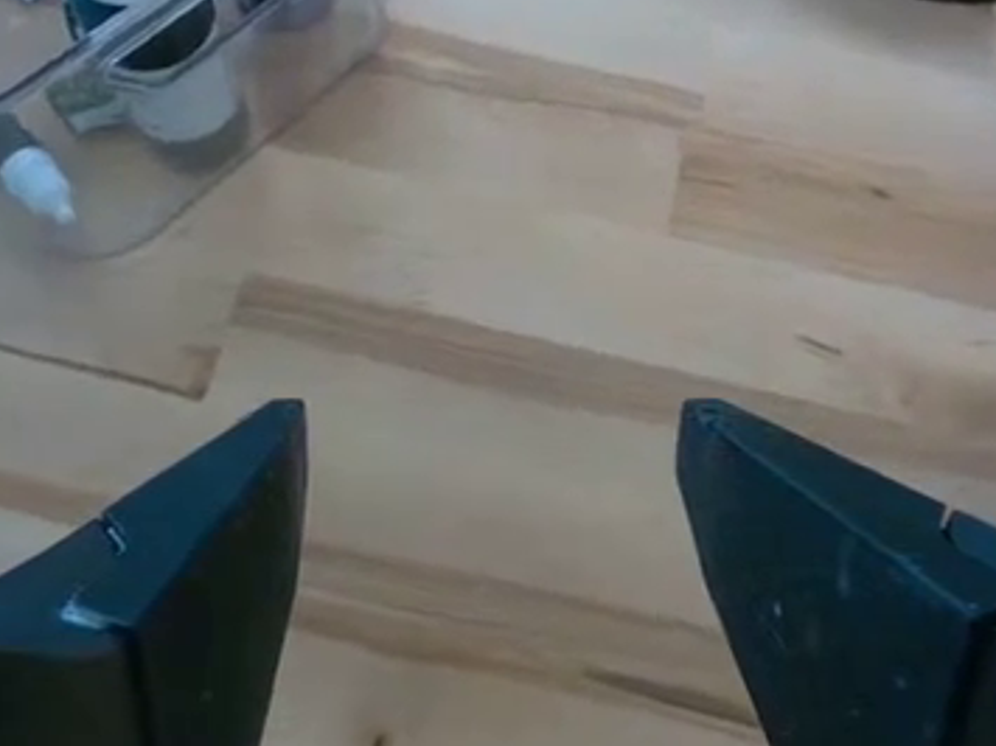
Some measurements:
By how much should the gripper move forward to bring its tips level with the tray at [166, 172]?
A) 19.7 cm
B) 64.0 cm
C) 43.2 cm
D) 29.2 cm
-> A) 19.7 cm
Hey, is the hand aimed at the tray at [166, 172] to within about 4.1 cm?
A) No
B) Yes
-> A) No
